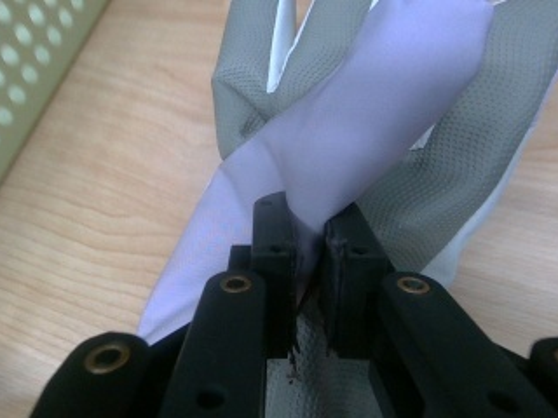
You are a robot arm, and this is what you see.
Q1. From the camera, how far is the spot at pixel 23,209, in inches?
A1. 8.2 in

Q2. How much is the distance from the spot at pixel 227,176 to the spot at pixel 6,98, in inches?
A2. 6.5 in

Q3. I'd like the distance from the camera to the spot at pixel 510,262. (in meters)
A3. 0.162 m

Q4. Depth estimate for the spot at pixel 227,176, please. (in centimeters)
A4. 12.7 cm

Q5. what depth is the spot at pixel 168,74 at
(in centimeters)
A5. 23.0 cm

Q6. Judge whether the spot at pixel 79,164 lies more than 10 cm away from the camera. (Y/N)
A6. Y

